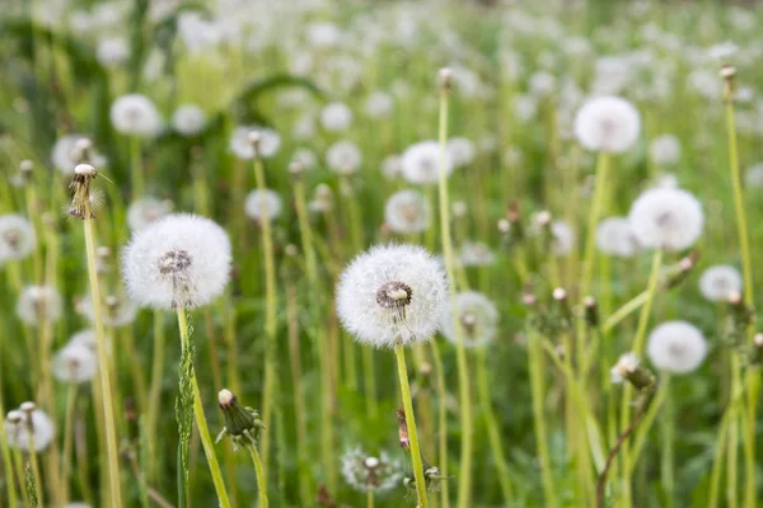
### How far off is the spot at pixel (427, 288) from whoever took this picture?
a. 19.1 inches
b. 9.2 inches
a. 19.1 inches

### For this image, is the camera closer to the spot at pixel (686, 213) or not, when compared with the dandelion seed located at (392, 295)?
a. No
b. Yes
a. No

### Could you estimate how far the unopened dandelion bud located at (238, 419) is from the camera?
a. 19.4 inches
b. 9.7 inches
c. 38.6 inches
a. 19.4 inches

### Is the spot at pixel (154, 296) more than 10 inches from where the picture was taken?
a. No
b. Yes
b. Yes

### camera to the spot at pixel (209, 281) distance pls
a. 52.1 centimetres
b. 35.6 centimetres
a. 52.1 centimetres

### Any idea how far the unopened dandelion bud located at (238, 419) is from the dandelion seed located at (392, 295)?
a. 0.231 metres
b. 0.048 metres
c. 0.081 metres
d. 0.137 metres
c. 0.081 metres

